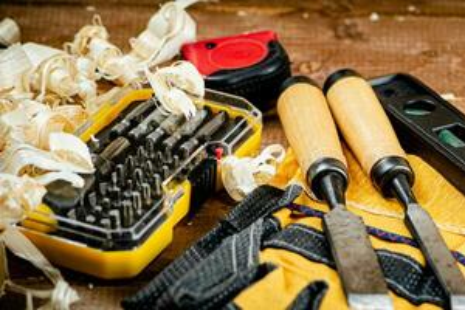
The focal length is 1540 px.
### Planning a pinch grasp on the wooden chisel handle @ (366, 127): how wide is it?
2.7 cm

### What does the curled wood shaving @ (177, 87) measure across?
3.0 cm

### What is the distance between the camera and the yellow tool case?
83.7 cm

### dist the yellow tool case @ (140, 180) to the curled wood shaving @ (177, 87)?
8.8 cm

